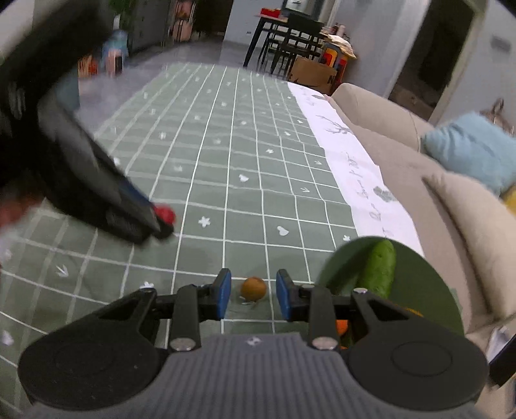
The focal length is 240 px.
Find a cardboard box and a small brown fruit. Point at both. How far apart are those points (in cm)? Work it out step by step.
Cardboard box: at (309, 73), depth ≈ 216.2 cm
Small brown fruit: at (253, 290), depth ≈ 22.1 cm
Offset in the image plane ≈ 167.6 cm
Depth offset = 216.2 - 22.1 = 194.1 cm
Straight-line distance = sqrt(offset in the image plane^2 + depth offset^2) = sqrt(167.6^2 + 194.1^2) = 256.4 cm
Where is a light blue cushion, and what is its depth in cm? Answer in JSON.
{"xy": [454, 144], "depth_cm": 71.2}
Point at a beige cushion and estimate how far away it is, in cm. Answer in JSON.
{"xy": [370, 111], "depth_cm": 79.6}
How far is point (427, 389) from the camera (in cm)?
3.2
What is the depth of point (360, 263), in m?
0.232
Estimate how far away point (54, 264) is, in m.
0.190
